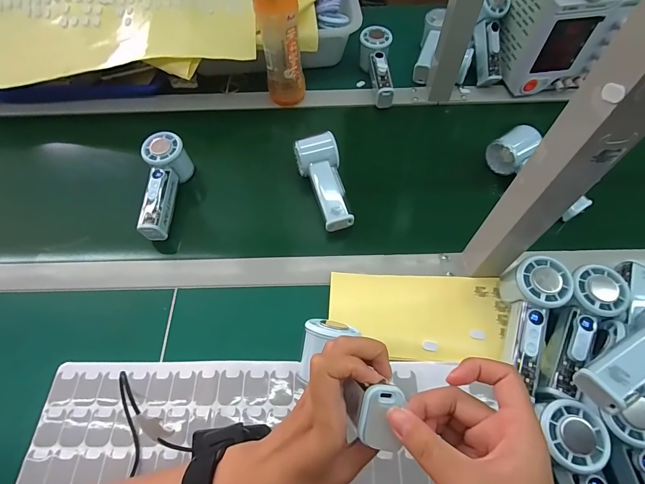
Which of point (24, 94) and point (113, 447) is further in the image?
point (24, 94)

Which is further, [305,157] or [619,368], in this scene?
[305,157]

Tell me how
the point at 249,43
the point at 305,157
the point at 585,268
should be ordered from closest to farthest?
the point at 585,268
the point at 305,157
the point at 249,43

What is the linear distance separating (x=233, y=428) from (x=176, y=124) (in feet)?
2.749

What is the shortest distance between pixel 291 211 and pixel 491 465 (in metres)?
1.090

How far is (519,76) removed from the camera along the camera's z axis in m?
0.575

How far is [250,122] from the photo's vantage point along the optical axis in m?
0.984

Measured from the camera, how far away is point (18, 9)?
0.566m

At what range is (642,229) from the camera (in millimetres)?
955

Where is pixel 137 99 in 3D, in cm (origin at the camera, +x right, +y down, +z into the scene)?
(-34.6, -26.6, 63.9)

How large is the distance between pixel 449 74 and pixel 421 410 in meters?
0.529

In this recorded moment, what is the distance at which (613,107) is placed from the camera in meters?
0.216

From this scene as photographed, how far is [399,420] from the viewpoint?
0.215 meters

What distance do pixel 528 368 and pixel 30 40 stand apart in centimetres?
84.9

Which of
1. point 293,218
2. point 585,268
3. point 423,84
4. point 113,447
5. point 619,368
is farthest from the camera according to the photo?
point 293,218

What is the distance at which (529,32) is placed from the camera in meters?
0.540

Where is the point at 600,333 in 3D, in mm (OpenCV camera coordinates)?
(298, 99, 366)

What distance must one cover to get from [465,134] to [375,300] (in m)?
0.589

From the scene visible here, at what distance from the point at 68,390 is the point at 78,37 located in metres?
0.532

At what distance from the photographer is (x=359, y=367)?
230 mm

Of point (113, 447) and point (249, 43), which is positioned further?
point (249, 43)

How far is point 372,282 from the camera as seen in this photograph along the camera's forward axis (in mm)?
430

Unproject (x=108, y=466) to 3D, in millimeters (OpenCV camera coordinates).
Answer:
(-209, 219, 334)
